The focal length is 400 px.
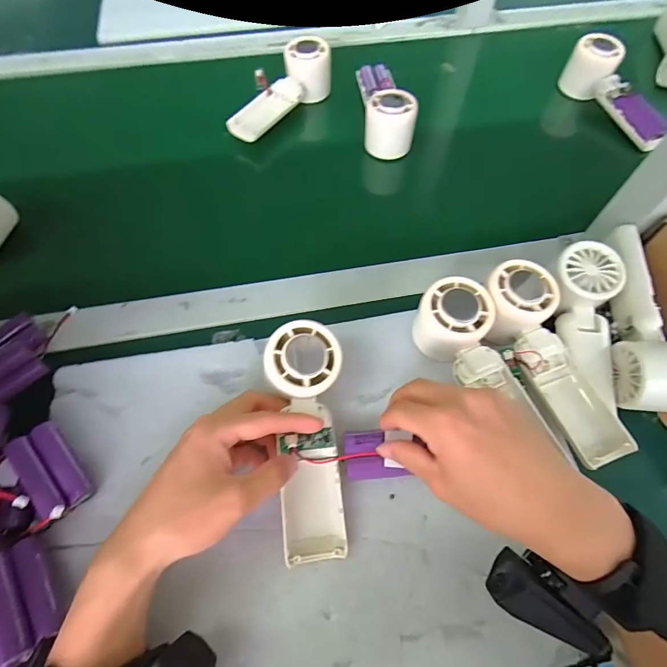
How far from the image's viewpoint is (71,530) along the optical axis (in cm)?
28.6

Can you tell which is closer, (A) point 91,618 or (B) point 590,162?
(A) point 91,618

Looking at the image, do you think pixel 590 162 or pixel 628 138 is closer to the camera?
pixel 628 138

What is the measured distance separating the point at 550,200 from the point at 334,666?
0.65 m

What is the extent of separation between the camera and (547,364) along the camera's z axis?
32.0 cm

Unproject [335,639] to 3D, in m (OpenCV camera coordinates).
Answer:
(0.001, 0.201, 0.262)

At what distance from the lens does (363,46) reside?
614 mm

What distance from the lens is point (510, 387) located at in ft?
1.04

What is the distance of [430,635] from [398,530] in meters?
0.06

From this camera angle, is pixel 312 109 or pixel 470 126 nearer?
pixel 312 109

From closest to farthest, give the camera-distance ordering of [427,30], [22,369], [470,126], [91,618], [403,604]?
1. [91,618]
2. [403,604]
3. [22,369]
4. [427,30]
5. [470,126]

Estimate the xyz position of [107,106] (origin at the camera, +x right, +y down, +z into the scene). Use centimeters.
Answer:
(-34.1, -34.2, 60.2)

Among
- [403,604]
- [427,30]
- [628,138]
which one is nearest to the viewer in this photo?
[403,604]

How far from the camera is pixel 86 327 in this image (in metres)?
0.37

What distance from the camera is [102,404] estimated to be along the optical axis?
0.33 m

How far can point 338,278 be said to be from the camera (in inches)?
15.79

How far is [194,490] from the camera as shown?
23.3cm

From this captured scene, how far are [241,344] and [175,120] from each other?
1.845 ft

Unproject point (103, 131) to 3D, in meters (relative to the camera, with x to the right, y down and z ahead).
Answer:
(-0.351, -0.309, 0.611)

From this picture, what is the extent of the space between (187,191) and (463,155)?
48.1 centimetres

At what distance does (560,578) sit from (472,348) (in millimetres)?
157

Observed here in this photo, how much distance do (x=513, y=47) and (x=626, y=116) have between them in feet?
0.70

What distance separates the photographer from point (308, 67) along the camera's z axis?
49.8cm
